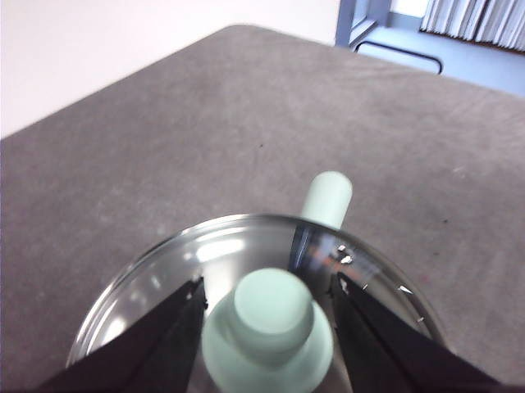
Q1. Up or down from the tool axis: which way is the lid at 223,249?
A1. Down

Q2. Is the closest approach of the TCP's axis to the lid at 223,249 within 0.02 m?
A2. No

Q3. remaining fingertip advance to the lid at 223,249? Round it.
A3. 0.07 m

